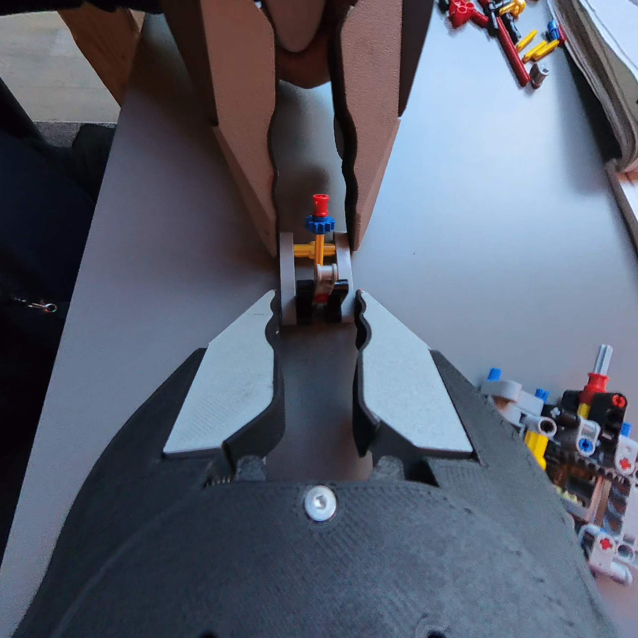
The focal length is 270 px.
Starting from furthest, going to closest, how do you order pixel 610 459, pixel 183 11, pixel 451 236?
pixel 451 236, pixel 610 459, pixel 183 11

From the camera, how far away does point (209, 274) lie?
0.515ft

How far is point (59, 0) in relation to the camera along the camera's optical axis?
241 mm

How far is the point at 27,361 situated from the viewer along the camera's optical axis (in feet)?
0.64

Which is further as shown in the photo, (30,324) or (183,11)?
(30,324)

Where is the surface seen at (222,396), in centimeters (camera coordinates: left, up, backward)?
(2.7, -2.2, -7.5)

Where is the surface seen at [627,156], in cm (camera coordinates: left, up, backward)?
(-19.2, 10.2, -16.7)

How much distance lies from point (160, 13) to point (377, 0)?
0.21m

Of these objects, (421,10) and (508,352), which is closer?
(421,10)

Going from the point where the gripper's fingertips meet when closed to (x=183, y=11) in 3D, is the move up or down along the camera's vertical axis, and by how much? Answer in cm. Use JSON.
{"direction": "up", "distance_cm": 9.2}

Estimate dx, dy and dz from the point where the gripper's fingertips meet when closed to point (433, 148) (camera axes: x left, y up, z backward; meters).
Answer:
(-0.078, 0.101, -0.029)

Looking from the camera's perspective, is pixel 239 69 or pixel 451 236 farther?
pixel 451 236

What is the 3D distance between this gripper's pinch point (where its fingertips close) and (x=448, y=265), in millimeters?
81

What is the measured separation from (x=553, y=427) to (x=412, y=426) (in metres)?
0.09

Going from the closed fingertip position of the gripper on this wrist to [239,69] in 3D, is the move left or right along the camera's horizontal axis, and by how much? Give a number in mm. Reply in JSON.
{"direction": "left", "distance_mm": 30}

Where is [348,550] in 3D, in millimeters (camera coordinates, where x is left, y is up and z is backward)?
(-5, -38, -44)

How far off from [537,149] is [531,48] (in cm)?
9.6

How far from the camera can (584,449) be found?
0.11 m

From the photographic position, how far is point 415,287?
158 millimetres

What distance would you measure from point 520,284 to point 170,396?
7.35 inches

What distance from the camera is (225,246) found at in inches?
6.37

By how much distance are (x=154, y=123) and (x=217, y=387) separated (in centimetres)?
20.2

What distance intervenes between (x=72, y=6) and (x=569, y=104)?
17.08 inches

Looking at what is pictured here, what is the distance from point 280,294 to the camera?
0.486ft

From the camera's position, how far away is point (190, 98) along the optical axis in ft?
0.62

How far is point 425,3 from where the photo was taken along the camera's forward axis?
0.10 meters

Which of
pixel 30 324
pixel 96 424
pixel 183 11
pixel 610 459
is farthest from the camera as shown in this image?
pixel 30 324
